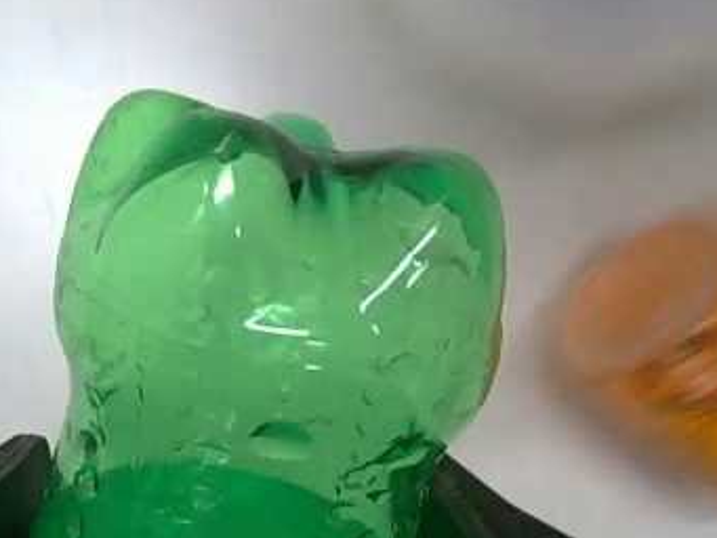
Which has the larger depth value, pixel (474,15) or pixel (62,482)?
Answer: pixel (474,15)
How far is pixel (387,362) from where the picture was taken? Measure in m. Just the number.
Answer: 0.10
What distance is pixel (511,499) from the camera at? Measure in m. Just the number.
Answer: 0.31
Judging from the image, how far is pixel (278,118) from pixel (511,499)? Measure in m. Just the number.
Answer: 0.16
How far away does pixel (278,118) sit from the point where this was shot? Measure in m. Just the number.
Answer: 0.30
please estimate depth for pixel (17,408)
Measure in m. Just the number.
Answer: 0.27
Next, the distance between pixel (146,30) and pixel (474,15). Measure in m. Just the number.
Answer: 0.12
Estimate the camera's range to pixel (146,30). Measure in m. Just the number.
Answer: 0.30
